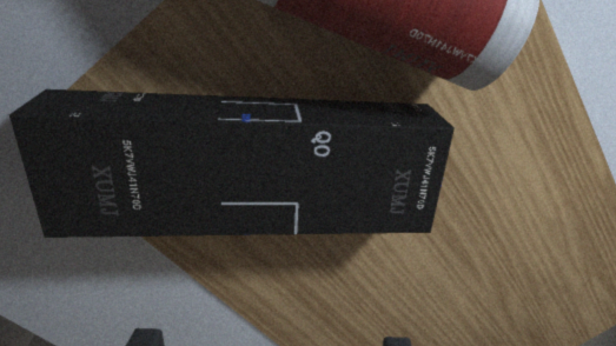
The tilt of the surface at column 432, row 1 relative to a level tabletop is 1°.
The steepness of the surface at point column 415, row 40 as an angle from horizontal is 36°.
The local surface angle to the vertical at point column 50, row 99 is 0°.
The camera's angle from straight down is 26°.
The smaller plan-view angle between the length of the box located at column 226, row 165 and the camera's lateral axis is 3°.
